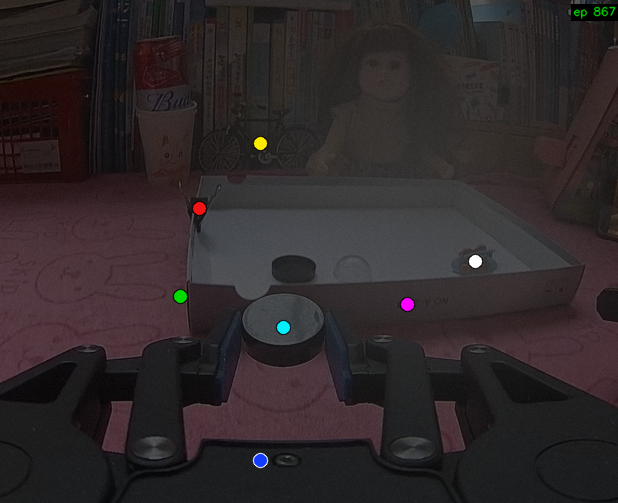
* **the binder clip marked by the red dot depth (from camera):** 36 centimeters
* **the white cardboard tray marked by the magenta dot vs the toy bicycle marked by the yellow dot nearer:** the white cardboard tray
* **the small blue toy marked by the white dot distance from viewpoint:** 36 centimeters
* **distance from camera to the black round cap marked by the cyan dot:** 13 centimeters
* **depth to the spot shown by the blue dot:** 6 centimeters
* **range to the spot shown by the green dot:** 30 centimeters
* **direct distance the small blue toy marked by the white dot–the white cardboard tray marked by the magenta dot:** 11 centimeters
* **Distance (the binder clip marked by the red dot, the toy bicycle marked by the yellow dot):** 27 centimeters
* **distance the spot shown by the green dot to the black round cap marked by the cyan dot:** 19 centimeters
